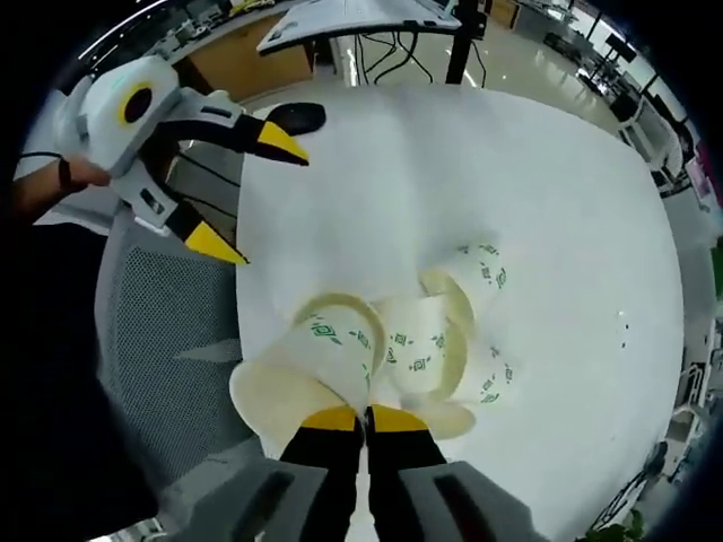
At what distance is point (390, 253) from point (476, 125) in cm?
26.0

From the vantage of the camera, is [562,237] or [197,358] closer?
[562,237]

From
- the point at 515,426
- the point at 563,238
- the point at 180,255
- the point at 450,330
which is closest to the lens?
the point at 450,330

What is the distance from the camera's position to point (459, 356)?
183 mm

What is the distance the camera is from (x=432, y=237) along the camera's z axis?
255mm

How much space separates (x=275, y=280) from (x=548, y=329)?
1.137 ft

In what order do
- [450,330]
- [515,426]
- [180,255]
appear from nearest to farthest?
[450,330] → [515,426] → [180,255]

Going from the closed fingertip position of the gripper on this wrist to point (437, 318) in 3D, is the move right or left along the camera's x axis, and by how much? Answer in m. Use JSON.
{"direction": "right", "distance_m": 0.049}

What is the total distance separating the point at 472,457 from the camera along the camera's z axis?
22.0cm

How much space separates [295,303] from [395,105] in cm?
32.7

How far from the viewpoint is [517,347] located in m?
0.23

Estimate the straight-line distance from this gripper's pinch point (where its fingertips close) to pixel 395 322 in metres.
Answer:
0.07

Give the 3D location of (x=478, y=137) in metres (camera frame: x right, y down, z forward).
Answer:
(0.172, -0.226, 0.269)

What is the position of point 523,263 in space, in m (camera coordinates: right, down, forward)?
(0.199, -0.031, 0.245)

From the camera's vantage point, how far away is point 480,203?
0.841 ft

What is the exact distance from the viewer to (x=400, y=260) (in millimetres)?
254

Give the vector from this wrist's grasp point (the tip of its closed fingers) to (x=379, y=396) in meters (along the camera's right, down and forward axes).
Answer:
(0.005, 0.058, 0.101)

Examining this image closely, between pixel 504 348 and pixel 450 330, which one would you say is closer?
pixel 450 330

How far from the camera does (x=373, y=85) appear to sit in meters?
0.29

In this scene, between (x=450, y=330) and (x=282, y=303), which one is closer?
(x=450, y=330)

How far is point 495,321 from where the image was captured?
0.786ft

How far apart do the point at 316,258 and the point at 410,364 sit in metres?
0.15

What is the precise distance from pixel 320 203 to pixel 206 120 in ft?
0.57

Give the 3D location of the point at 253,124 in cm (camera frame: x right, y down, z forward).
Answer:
(-7.8, -11.7, 12.6)

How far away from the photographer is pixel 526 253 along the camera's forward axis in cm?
24.6

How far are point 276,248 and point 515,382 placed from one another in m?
0.30

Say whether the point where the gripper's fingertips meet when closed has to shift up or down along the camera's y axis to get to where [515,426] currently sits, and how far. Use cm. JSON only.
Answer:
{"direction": "down", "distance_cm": 12.3}
